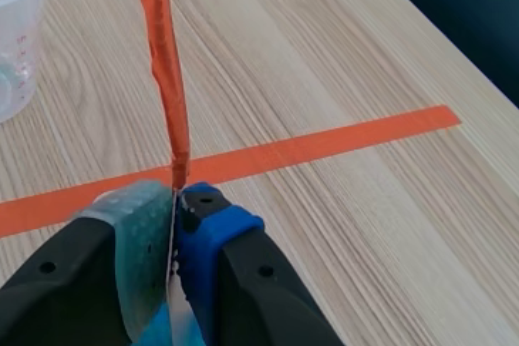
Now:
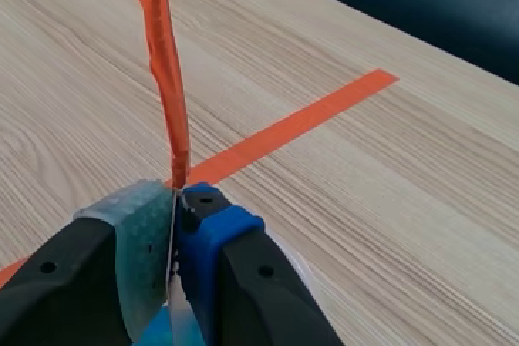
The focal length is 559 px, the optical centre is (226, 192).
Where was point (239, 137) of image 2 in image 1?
[286, 134]
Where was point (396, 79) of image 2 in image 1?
[459, 121]
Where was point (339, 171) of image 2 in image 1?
[374, 202]
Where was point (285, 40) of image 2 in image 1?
[361, 43]
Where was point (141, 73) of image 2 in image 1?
[209, 32]
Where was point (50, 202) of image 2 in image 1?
[81, 143]
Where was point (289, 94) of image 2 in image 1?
[349, 103]
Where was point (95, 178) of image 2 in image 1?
[133, 132]
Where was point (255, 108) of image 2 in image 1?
[310, 108]
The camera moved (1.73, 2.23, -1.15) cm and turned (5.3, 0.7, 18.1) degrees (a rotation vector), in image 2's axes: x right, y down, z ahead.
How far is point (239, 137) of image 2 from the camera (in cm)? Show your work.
In image 1: (286, 134)
Lens distortion: small
Without the rotation = (286, 134) rotated by (-5.3, -0.7, -18.1) degrees = (266, 171)
Shift in y = 171 - 137 = 34 px
Pixels from centre = 171 - 192 = -21 px
Depth = (focal length * move down - pixels from centre * move ahead) / shift = (559 * 2.23 - (-21) * (-1.15)) / 34 = (1246.57 - 24.15) / 34 = 1222.42 / 34 = 36.0 cm
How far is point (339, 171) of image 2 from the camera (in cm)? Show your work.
In image 1: (374, 202)
Lens distortion: small
Without the rotation = (374, 202) rotated by (-5.3, -0.7, -18.1) degrees = (371, 207)
Shift in y = 207 - 171 = 36 px
Pixels from centre = 207 - 192 = 15 px
Depth = (focal length * move down - pixels from centre * move ahead) / shift = (559 * 2.23 - 15 * (-1.15)) / 36 = (1246.57 - (-17.25)) / 36 = 1263.82 / 36 = 35.1 cm
